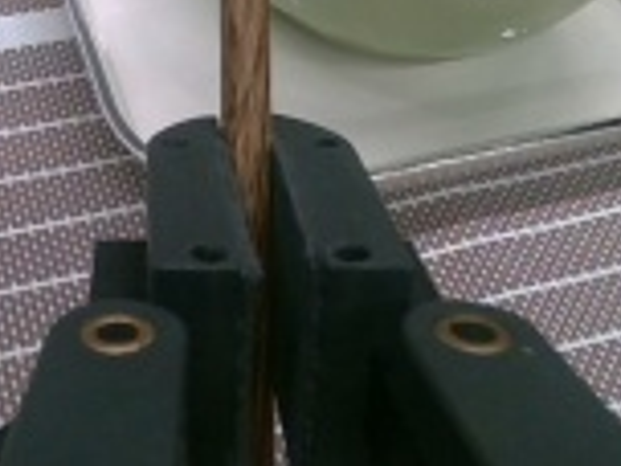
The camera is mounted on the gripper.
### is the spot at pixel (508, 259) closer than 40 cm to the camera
yes

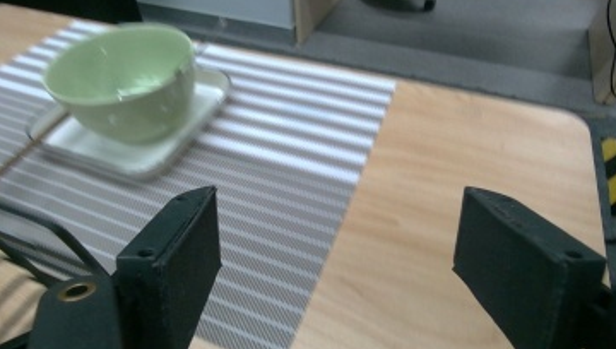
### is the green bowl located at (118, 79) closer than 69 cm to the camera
yes

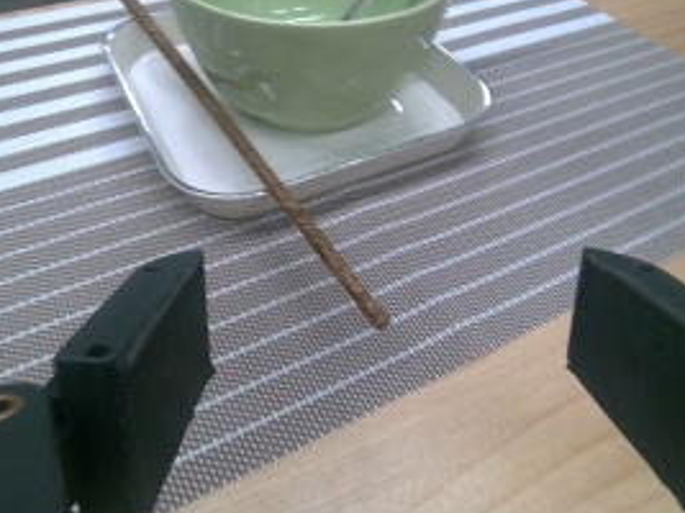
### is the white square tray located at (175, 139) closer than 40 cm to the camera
yes

